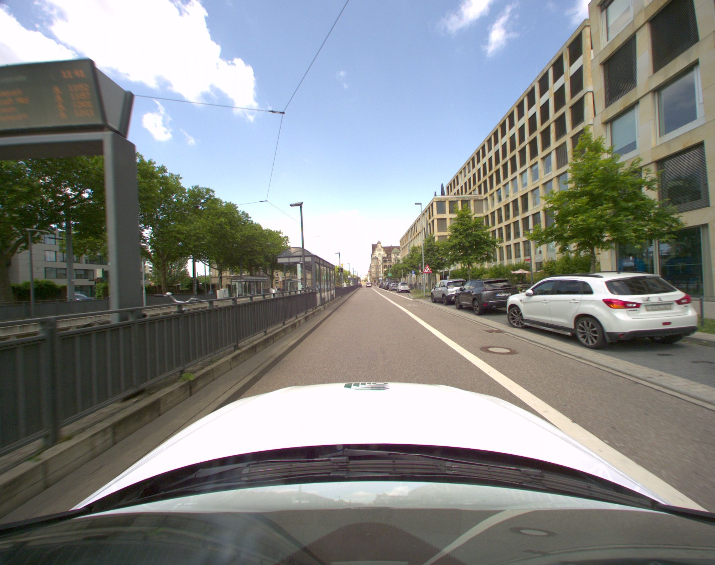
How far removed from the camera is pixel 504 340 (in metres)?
6.98

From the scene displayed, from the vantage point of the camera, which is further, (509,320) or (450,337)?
(509,320)

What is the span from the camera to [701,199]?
1244 centimetres

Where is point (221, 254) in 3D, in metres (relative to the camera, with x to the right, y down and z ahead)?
(-28.87, -5.29, 54.78)

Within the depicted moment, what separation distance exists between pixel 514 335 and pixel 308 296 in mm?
7540

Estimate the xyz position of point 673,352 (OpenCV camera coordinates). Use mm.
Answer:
(5918, 1342, 5095)

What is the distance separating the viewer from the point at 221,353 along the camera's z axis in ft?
15.0

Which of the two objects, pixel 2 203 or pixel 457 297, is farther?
pixel 2 203

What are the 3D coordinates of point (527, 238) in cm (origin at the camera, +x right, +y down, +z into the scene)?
(692, -176, 1121)

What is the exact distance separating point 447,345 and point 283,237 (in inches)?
3041

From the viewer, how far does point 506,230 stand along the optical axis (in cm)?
4956

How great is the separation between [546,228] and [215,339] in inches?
502

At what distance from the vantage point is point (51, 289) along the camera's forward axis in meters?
30.3

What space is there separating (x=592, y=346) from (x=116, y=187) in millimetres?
8369

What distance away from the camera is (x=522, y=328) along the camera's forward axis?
828 centimetres

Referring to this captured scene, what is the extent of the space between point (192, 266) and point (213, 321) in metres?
44.7

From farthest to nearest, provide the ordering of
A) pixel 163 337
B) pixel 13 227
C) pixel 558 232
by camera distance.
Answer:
1. pixel 13 227
2. pixel 558 232
3. pixel 163 337

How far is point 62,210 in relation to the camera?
71.8 ft

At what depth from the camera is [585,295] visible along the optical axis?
5.93 meters

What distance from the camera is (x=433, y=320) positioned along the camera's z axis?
10.8 metres

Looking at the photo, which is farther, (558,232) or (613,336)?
(558,232)

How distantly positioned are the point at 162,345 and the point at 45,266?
86914mm

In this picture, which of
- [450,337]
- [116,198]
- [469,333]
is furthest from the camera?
[469,333]
